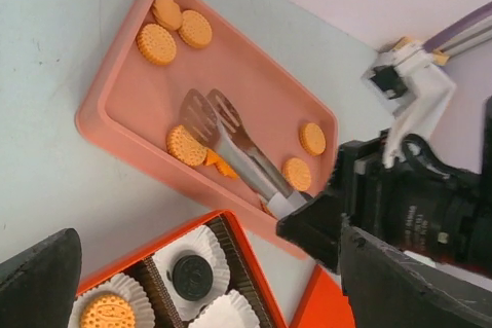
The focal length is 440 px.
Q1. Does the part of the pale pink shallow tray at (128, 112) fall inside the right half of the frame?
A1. No

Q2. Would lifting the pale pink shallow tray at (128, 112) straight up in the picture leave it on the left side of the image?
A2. Yes

